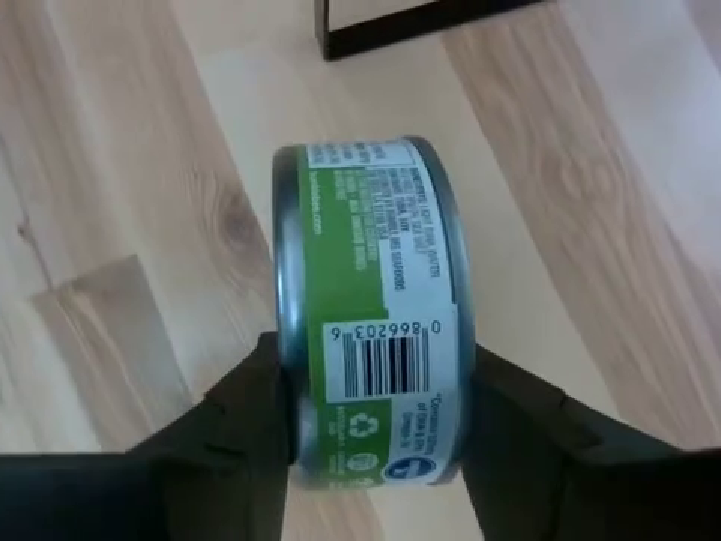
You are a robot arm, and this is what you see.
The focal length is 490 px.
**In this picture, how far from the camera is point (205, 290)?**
Approximately 16.9 centimeters.

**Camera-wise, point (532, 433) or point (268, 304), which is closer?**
point (532, 433)

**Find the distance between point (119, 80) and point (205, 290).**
Approximately 8.7 centimeters.

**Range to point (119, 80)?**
Close to 17.6 centimeters.

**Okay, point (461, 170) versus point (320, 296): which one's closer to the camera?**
Point (320, 296), I think.

